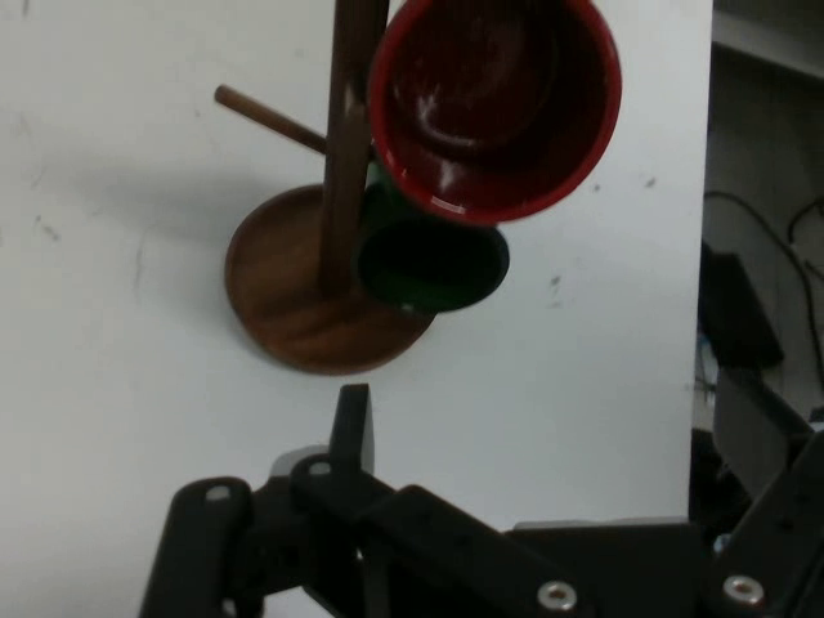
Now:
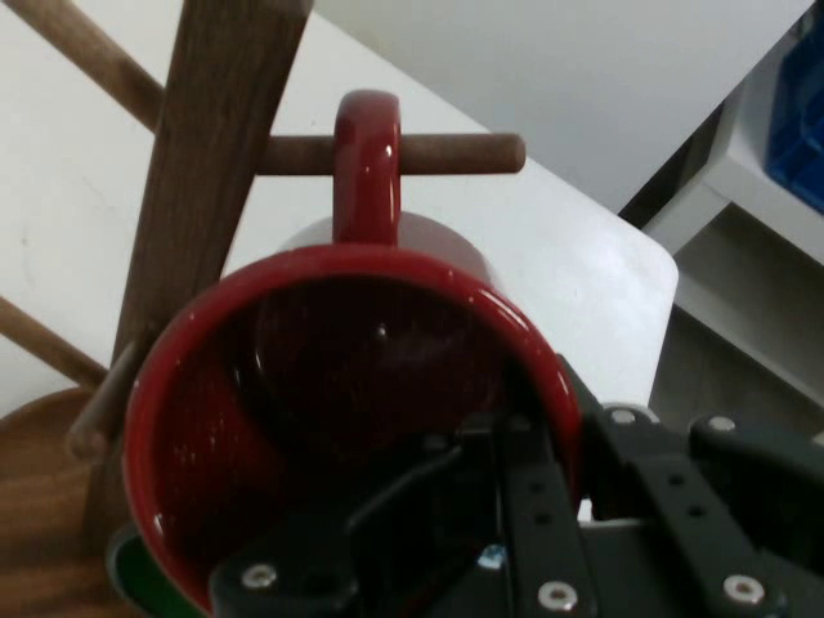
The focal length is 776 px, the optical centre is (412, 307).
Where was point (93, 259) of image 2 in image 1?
hidden
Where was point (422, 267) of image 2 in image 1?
out of view
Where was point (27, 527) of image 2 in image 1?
[283, 287]
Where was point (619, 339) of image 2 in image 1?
[671, 64]
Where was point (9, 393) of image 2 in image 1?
[233, 215]
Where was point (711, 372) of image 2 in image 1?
[781, 108]
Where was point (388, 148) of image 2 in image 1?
out of view
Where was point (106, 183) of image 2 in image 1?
[233, 57]
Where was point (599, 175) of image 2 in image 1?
out of view
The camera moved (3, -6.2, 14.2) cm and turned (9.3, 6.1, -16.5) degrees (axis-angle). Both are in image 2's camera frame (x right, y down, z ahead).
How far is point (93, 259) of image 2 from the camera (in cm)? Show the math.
Match in image 1: hidden, so can't triangulate
Depth by eye ≈ 45.1 cm
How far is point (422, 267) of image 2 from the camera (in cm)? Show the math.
Match in image 1: out of view, so can't triangulate
Depth by eye ≈ 14.8 cm
